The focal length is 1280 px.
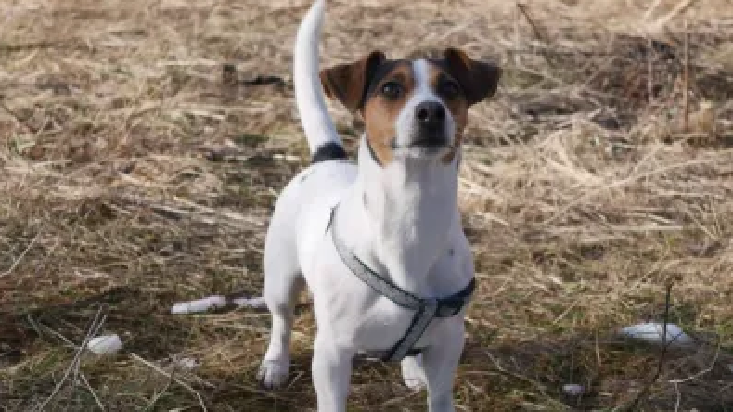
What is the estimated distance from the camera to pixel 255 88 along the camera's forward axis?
739cm

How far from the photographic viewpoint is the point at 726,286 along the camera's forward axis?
4718mm

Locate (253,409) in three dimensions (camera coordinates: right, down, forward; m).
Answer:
(-0.33, 0.60, 3.77)

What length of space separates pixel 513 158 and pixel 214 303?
216cm

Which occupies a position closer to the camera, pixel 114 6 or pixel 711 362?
pixel 711 362

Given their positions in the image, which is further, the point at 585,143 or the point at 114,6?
the point at 114,6

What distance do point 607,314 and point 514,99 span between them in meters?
2.68

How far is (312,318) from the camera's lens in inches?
177

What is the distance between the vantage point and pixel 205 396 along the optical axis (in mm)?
3748

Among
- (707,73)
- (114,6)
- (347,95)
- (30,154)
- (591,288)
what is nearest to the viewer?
(347,95)

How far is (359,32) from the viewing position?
8.44 meters

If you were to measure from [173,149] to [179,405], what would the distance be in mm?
2835

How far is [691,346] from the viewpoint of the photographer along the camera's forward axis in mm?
4122

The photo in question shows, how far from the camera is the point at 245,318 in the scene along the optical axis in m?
4.45

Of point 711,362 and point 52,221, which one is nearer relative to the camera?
point 711,362

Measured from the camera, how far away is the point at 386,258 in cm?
324

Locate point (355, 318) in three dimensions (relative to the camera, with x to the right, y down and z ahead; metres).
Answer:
(-0.03, 0.29, 3.27)

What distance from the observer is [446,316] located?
3285 millimetres

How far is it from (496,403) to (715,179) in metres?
2.58

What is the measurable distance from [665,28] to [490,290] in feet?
12.5

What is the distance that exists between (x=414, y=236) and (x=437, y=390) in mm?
491

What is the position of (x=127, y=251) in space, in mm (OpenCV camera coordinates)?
(-946, 180, 5083)

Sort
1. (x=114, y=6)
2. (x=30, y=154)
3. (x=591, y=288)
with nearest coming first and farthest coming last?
1. (x=591, y=288)
2. (x=30, y=154)
3. (x=114, y=6)
